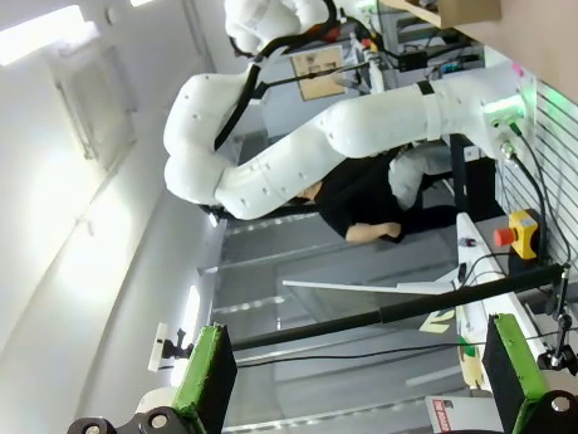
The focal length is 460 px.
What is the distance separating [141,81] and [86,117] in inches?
42.55

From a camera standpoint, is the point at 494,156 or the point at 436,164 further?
the point at 436,164

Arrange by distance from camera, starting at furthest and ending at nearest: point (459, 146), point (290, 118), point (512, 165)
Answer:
point (290, 118)
point (459, 146)
point (512, 165)

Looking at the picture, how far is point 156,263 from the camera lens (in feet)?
10.879

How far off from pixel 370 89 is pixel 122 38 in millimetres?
2074

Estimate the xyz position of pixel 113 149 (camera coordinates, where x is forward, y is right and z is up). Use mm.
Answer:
(2989, -1215, 462)

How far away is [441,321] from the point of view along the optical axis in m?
1.372

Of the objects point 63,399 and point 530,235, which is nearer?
point 530,235

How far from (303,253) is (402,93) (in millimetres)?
3783

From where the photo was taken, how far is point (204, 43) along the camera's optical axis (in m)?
5.558

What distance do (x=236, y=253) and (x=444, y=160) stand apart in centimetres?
263.3

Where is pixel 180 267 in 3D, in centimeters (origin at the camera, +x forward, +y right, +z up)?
(372.2, -90.6, -41.5)

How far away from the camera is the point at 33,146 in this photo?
2152mm

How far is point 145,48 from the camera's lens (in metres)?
3.796

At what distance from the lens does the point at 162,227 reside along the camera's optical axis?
3.558 m

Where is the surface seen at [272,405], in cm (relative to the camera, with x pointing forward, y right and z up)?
(316.8, -14.2, -137.9)

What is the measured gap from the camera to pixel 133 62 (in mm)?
3545

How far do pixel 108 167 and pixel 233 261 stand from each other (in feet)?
6.846

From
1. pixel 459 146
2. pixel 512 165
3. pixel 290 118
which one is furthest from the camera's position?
pixel 290 118

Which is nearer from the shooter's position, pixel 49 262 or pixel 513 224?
pixel 513 224

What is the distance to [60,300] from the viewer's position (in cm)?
215.1

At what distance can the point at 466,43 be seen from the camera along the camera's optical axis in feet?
7.808

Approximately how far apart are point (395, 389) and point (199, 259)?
207.4 cm
